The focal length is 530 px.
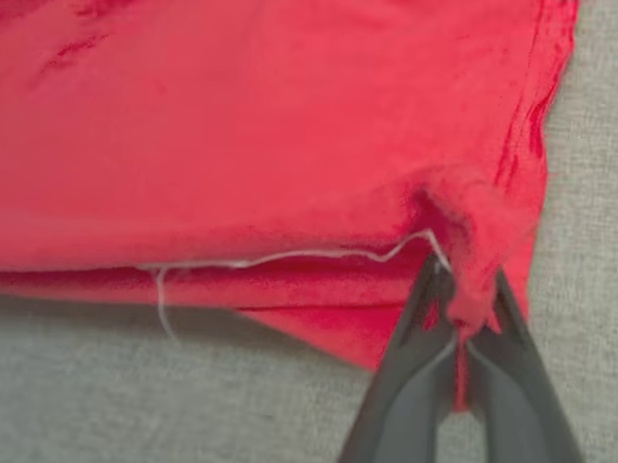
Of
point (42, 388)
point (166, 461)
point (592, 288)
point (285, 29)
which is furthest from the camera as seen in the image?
point (285, 29)

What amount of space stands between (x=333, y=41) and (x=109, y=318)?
12.7cm

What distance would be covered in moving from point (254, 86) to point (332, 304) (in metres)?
0.10

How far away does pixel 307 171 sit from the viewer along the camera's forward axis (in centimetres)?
17.8

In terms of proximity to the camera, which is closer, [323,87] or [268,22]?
[323,87]

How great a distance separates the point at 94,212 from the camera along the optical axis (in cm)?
19.6

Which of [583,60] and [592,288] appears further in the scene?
[583,60]

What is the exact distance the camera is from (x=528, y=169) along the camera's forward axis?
0.518 feet

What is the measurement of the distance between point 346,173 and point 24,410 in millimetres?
119

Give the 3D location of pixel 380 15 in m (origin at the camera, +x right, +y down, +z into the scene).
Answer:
(0.029, -0.089, 0.217)

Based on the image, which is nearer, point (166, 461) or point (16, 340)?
point (166, 461)

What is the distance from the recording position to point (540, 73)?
0.578 feet

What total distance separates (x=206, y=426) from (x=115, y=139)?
0.11 meters

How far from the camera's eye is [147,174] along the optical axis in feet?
0.66

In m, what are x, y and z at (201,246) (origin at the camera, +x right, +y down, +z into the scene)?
(-0.030, 0.004, 0.167)

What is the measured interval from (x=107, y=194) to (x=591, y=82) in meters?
0.17

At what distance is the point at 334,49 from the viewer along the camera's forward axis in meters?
0.21

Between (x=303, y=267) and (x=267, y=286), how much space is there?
0.01 metres

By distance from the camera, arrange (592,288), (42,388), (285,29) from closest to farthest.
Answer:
1. (592,288)
2. (42,388)
3. (285,29)

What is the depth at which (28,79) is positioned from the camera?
256mm

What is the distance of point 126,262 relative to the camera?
175 mm

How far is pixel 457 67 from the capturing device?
0.19 metres

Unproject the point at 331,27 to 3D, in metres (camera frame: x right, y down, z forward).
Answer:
(0.009, -0.083, 0.218)
